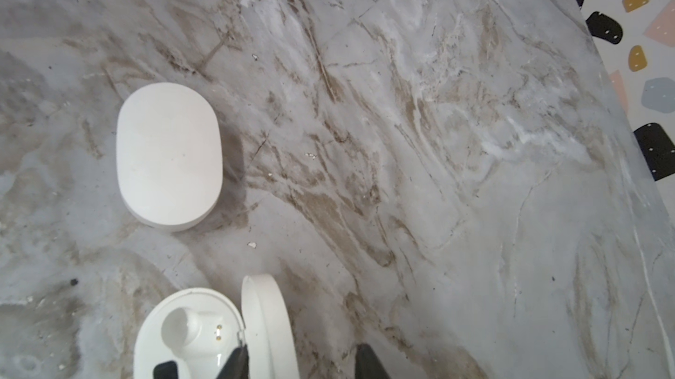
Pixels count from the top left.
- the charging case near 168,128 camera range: 5 inches
